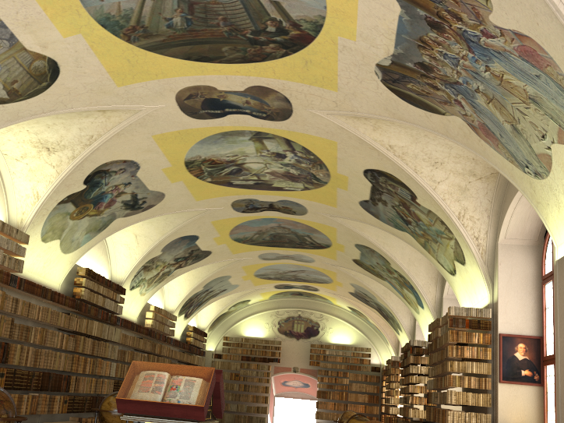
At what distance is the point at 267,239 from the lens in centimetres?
2646

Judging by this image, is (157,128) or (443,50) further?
(157,128)

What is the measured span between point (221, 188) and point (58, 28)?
9526 mm

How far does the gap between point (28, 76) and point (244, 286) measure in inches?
958

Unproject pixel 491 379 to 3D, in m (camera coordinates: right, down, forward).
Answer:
(4.37, 3.53, 14.70)

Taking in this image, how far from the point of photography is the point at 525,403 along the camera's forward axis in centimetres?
1414

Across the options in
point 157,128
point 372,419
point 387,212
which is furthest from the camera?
point 372,419

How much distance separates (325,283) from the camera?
34.4 metres

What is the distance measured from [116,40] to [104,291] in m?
11.4

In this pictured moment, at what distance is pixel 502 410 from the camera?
14145 mm

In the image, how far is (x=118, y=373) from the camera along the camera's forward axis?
23006mm

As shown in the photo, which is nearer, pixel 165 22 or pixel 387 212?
pixel 165 22

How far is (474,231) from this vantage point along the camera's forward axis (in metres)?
15.2

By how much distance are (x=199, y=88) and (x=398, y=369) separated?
19578 millimetres

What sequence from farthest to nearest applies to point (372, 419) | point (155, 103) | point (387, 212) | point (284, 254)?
point (372, 419) → point (284, 254) → point (387, 212) → point (155, 103)

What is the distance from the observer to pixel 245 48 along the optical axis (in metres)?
12.1

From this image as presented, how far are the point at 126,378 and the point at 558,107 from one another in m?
6.78

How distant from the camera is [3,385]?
14978 millimetres

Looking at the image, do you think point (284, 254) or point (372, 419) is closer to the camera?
point (284, 254)

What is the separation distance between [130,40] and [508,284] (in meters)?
9.11

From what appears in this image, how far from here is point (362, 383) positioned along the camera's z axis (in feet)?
129

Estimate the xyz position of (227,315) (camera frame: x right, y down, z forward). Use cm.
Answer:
(-320, 612, 4057)

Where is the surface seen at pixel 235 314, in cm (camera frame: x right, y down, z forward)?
(-276, 612, 4086)
